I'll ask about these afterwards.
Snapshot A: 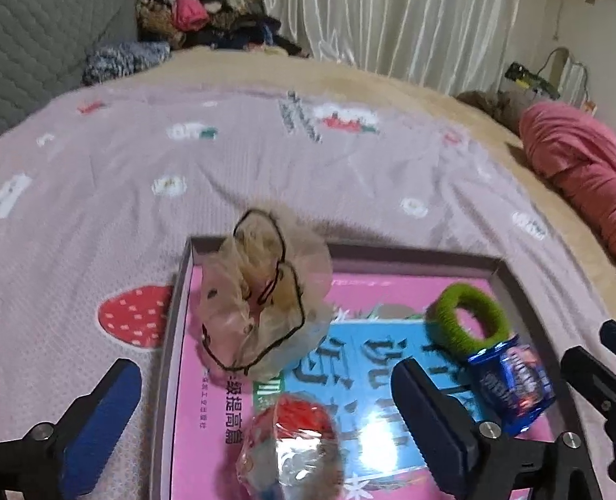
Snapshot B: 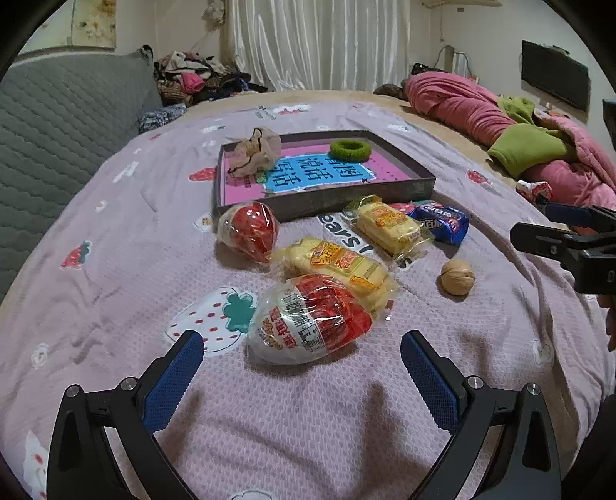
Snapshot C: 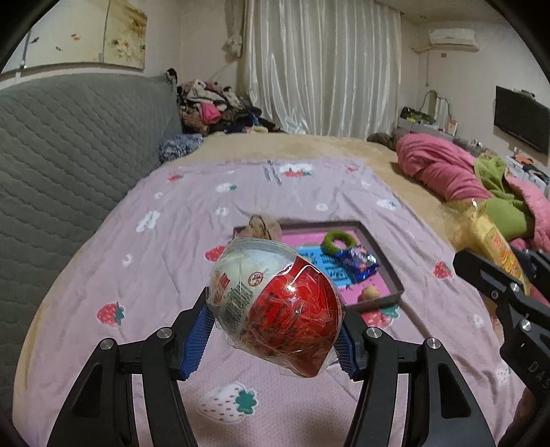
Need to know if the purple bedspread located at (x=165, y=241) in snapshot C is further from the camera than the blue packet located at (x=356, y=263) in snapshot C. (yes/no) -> yes
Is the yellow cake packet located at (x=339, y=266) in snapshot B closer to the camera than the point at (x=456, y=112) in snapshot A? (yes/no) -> yes
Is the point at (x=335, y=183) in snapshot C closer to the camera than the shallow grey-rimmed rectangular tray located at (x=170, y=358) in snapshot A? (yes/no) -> no
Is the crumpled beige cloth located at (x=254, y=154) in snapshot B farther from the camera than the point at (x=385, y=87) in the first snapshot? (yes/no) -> no
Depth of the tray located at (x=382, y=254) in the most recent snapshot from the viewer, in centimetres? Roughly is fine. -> approximately 40 cm
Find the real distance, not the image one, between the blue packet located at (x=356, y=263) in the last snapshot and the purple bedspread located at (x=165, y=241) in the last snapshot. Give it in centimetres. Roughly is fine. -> approximately 42 cm
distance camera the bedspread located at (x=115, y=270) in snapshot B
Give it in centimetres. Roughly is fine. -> approximately 21 cm
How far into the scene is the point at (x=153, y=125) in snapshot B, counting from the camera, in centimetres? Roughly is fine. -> approximately 84 cm
